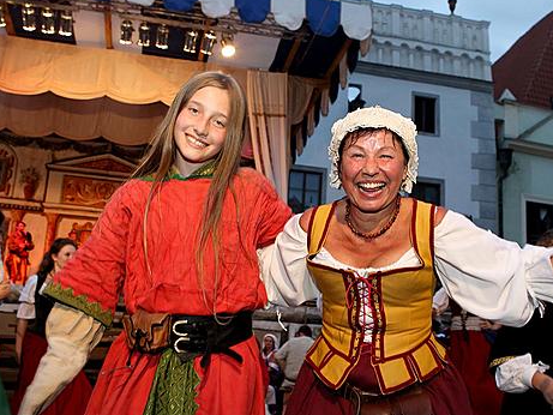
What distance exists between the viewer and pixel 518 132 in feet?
59.5

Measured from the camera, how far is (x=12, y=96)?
38.4 ft

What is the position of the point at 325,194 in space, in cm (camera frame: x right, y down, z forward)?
(134, -34, 1611)

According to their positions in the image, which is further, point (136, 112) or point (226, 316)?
point (136, 112)

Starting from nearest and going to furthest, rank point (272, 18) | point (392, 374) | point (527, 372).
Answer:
1. point (392, 374)
2. point (527, 372)
3. point (272, 18)

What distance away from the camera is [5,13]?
966 centimetres

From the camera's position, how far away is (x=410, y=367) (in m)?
2.06

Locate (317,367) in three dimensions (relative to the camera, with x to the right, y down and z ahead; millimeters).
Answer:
(153, 599, 2207)

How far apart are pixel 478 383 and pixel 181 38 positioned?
754 cm

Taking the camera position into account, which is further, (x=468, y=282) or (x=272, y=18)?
(x=272, y=18)

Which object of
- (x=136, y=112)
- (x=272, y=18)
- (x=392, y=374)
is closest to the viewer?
(x=392, y=374)

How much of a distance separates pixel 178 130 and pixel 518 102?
1848cm

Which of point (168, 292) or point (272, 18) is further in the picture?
point (272, 18)

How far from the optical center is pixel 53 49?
1058 cm

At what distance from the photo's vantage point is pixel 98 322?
210 cm

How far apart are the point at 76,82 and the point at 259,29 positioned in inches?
132

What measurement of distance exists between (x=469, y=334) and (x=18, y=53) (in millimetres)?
8649

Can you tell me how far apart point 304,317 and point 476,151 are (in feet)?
33.3

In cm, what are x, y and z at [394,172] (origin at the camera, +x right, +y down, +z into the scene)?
(44, -13, 223)

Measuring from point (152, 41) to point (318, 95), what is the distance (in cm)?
308

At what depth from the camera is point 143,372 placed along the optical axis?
78.3 inches

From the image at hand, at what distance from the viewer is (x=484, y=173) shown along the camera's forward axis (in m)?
17.2

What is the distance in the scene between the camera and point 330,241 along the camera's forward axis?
7.56ft
